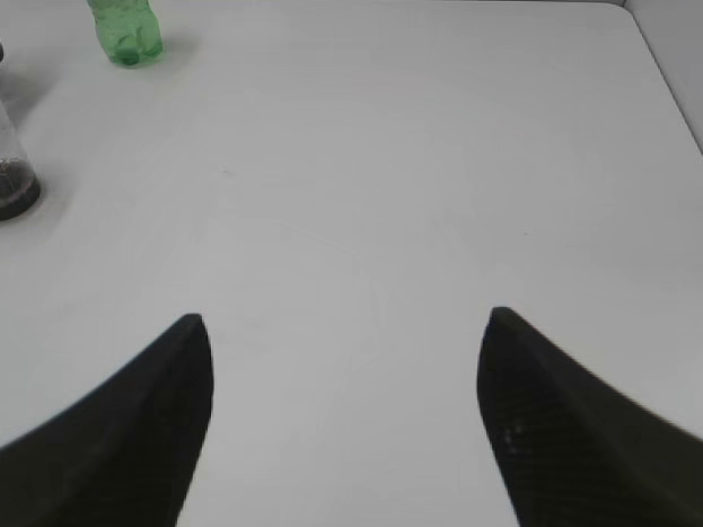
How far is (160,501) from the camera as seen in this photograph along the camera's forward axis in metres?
0.092

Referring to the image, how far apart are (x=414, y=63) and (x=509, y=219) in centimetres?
21.1

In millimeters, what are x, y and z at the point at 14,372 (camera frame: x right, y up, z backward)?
(-217, -70, -364)

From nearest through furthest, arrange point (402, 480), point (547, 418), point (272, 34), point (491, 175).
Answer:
1. point (547, 418)
2. point (402, 480)
3. point (491, 175)
4. point (272, 34)

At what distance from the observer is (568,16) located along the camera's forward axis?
1.952 feet

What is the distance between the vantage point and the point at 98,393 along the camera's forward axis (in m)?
0.086

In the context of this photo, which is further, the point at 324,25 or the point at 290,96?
the point at 324,25

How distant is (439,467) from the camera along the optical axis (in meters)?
0.328

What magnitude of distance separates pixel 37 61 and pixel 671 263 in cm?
60.3

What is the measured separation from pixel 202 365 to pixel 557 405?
0.219ft

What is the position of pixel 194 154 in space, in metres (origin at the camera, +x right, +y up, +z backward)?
(-0.136, 0.095, -0.478)

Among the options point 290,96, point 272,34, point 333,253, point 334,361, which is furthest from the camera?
point 272,34

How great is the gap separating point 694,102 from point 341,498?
0.452m

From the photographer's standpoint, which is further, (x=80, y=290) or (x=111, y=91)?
(x=111, y=91)

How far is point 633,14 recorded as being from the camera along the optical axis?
0.598m

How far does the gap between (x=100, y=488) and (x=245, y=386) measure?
0.296 metres

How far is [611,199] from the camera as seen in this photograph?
445mm

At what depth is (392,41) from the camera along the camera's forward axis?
1.875 feet

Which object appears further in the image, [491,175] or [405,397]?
[491,175]

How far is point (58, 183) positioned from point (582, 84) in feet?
1.577

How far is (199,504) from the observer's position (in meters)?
0.318

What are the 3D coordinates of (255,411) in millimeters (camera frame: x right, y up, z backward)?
(-59, -91, -348)

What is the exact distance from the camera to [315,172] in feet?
1.524
